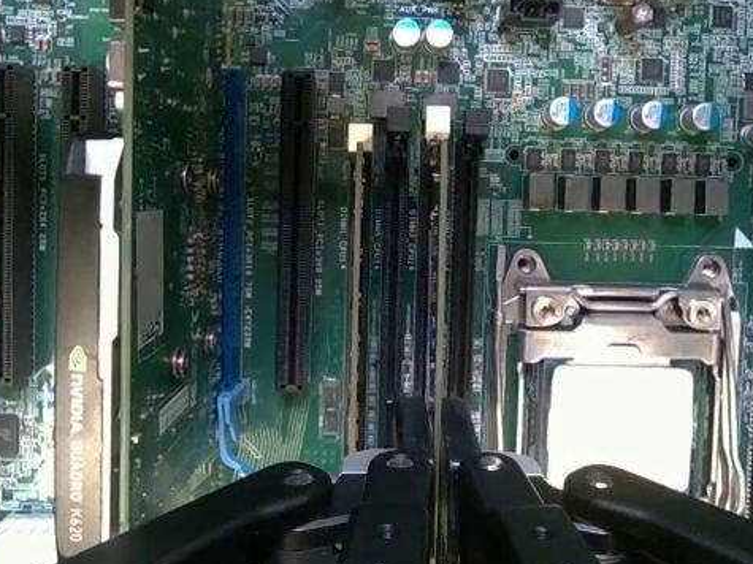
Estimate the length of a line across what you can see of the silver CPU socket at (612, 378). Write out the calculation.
True size ≈ 7.2 cm
Opposite edges: (497, 376), (738, 382)
Size in pixels = sqrt((738 - 497)^2 + (382 - 376)^2) = 241 px
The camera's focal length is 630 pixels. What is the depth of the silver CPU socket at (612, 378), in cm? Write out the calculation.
Depth = focal length * true size / size in pixels = 630 * 7.2 / 241 = 18.8 cm
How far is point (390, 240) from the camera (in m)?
0.180
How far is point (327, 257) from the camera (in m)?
0.183
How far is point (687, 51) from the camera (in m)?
0.184
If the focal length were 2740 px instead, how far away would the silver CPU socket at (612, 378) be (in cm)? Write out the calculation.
Depth = focal length * true size / size in pixels = 2740 * 7.2 / 241 = 81.9 cm
